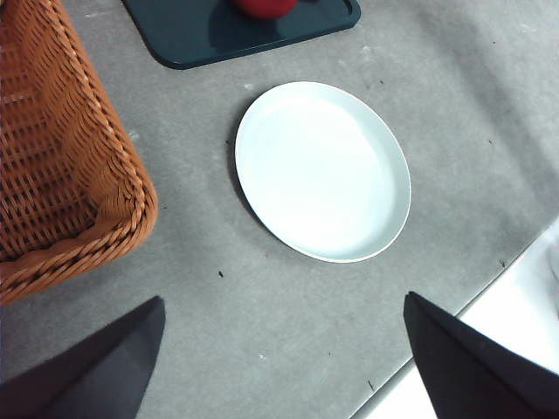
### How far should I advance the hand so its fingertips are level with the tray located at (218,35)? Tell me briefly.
I'd say 33.2 centimetres.

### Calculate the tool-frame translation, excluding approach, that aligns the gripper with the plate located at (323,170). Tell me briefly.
You'd move 3.6 centimetres right and 3.0 centimetres down.

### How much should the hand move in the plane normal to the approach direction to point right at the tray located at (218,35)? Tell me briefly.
Move the gripper 6.9 centimetres left and 9.6 centimetres up.

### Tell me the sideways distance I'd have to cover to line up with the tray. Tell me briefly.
That's 6.9 centimetres left.

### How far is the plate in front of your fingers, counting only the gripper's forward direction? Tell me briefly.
Still 27.9 centimetres.

